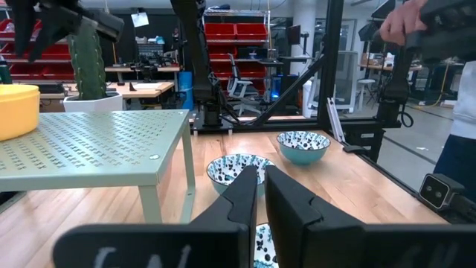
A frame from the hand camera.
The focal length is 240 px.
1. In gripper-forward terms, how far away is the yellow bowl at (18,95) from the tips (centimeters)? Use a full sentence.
Along the gripper's pointing direction, the yellow bowl at (18,95) lies ahead of the fingertips by 17.7 cm.
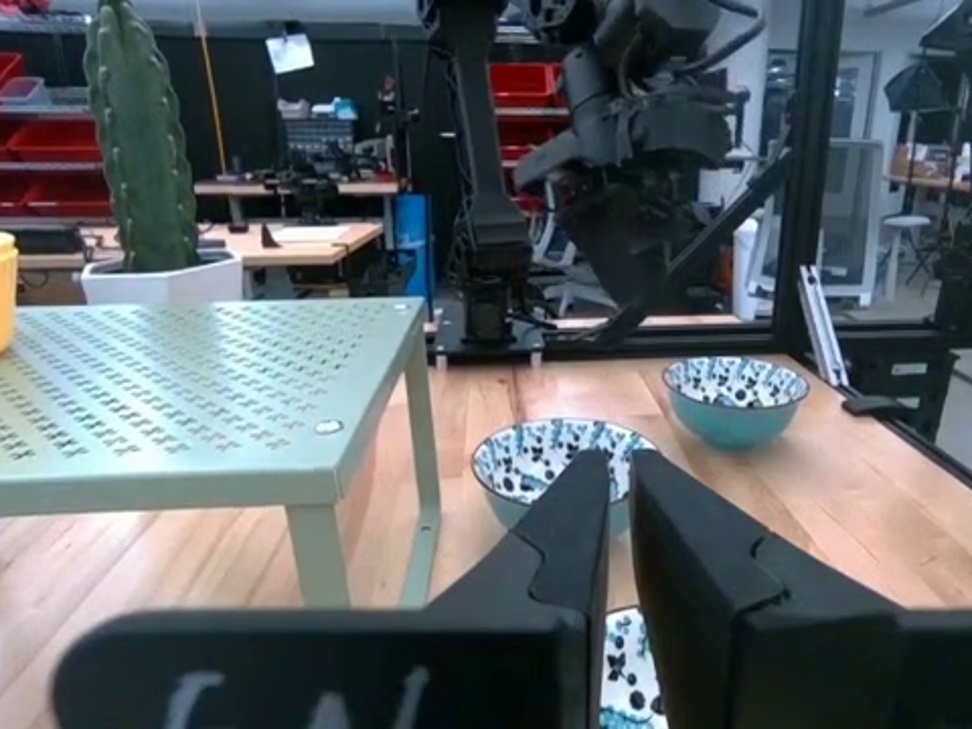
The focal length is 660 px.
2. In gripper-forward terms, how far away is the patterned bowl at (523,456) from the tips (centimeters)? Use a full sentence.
Along the gripper's pointing direction, the patterned bowl at (523,456) lies ahead of the fingertips by 29.4 cm.
